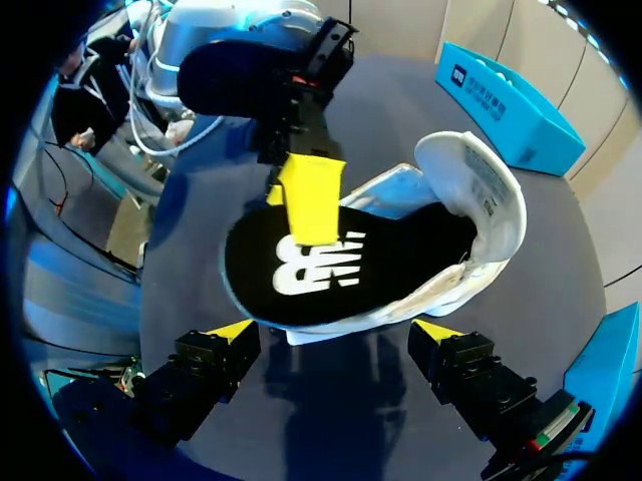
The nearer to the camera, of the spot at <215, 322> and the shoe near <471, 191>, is the shoe near <471, 191>.
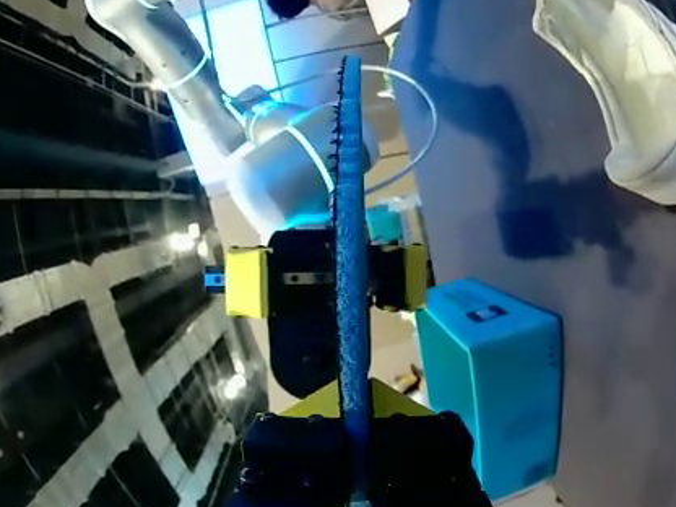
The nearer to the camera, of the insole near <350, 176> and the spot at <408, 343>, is the insole near <350, 176>.
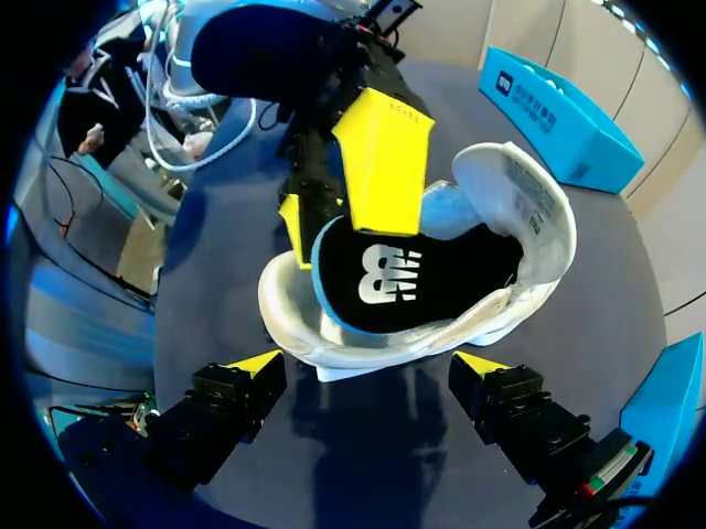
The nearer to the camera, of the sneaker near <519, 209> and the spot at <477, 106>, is the sneaker near <519, 209>.
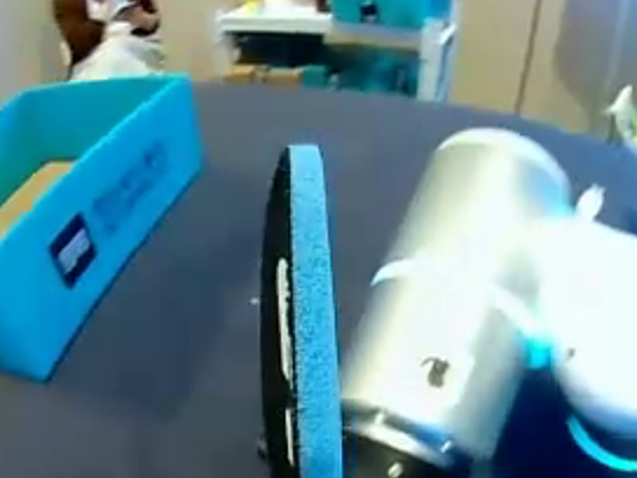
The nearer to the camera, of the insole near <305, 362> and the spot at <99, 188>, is the insole near <305, 362>.
